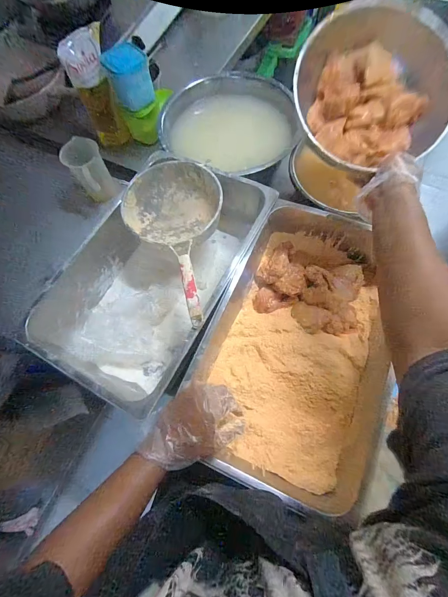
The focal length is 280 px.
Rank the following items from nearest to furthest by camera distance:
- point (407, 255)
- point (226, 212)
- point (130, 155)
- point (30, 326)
point (407, 255)
point (30, 326)
point (226, 212)
point (130, 155)

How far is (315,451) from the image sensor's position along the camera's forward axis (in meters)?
0.528

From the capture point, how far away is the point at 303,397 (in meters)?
0.581

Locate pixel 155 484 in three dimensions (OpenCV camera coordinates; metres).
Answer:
(-0.093, 0.253, 0.385)

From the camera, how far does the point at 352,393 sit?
55.3cm

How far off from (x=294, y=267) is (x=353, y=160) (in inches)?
9.84

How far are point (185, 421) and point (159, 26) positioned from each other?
1.364m

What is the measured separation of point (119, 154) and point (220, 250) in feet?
1.595

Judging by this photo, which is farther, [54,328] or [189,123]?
[189,123]

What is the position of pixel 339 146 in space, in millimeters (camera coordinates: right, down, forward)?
(216, -283, 520)

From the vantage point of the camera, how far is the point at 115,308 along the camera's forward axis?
659 mm

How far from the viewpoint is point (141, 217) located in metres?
0.694

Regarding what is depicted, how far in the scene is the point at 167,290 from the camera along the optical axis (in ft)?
2.262

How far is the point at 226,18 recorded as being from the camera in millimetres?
1159

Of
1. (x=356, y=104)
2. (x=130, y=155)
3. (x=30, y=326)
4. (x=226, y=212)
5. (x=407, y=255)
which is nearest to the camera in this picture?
(x=407, y=255)

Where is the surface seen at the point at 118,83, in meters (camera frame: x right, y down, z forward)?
(-0.282, -0.574, 0.751)

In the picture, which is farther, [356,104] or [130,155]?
[130,155]

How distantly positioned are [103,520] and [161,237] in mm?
525

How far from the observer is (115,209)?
0.642 meters

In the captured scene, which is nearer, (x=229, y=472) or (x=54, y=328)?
(x=229, y=472)

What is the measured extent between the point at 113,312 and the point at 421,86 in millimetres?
1598

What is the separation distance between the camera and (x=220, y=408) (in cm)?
42.4

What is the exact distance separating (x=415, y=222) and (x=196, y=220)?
1.525ft
